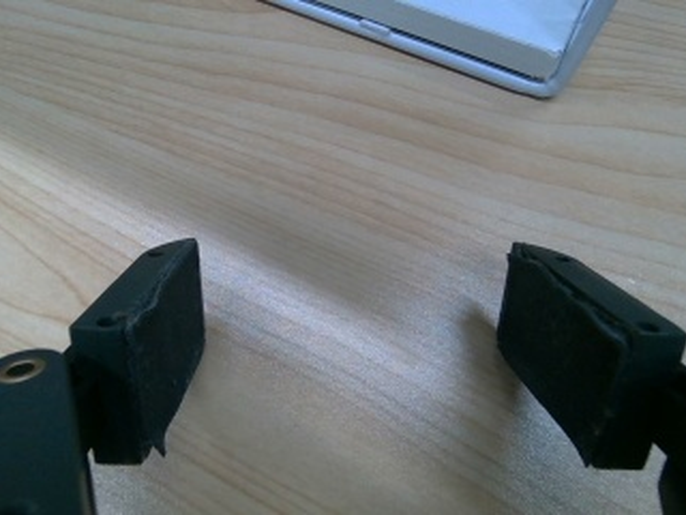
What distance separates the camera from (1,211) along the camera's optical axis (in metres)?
0.116

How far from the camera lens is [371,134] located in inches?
5.32

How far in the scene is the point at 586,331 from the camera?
0.231 feet

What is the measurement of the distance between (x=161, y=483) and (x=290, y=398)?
0.030 m

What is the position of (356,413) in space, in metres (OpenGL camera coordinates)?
(0.003, -0.033, -0.099)

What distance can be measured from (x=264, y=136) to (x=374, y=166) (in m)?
0.032

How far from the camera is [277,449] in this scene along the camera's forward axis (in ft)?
0.309

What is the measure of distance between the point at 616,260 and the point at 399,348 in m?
0.061

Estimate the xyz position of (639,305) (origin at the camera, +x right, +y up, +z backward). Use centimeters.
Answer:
(4.3, -0.7, -6.9)

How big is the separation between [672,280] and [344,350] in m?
0.083

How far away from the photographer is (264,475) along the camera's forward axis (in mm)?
92

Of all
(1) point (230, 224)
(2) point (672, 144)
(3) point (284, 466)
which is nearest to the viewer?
(3) point (284, 466)

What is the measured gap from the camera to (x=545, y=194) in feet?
0.422

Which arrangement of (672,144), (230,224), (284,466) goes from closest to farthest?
(284,466) → (230,224) → (672,144)

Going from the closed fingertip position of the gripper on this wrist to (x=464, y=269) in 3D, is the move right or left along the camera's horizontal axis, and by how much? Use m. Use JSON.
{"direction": "right", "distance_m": 0.028}

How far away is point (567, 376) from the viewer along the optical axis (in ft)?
0.246

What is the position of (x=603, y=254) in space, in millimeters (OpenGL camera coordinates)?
(65, 1, -121)

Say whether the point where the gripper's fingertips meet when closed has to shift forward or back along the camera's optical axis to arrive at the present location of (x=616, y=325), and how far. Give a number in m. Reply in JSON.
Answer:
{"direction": "back", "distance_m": 0.046}

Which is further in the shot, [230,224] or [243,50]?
[243,50]

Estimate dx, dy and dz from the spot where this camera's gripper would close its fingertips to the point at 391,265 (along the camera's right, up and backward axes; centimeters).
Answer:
(1.0, 0.5, -0.3)

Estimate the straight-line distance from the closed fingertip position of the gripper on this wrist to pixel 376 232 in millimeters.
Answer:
16

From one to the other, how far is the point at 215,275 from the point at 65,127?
0.067 m

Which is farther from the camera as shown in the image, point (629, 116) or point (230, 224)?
point (629, 116)

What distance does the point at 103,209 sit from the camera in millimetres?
118

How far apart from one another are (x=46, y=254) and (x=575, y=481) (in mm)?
129

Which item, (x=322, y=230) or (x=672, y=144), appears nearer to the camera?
(x=322, y=230)

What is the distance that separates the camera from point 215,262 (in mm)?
113
